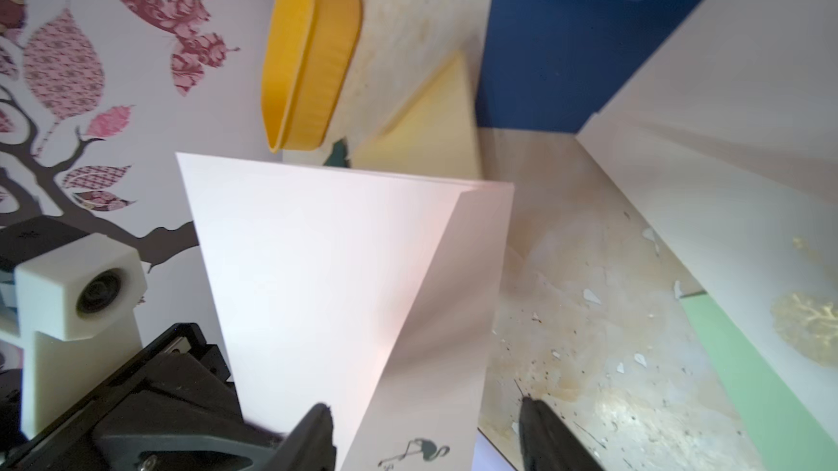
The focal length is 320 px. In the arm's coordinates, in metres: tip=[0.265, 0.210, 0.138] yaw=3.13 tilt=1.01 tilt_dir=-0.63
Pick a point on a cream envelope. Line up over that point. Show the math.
Cream envelope: at (353, 263)
Where the gripper would land: (616, 347)
Gap right in the image ~ -0.023 m
Gap up in the image ~ 0.043 m
Image right, in the arm's axes = (cos(yaw), sin(yaw)) = (cos(3.13), sin(3.13)) = (-1.000, 0.012)
Image up, in the arm's axes = (-sin(yaw), cos(yaw)) = (-0.012, -1.000)
Move = gap right * image right + gap up * image up = -0.023 * (-1.000, 0.012) + 0.043 * (-0.012, -1.000) = (0.022, -0.043) m
Goal = tip + move = (0.265, 0.210) + (0.022, -0.043) = (0.287, 0.167) m
Distance to move = sqrt(0.022**2 + (-0.043)**2) = 0.048 m
Lined up already (within 0.02 m)? 0.048 >= 0.02, so no
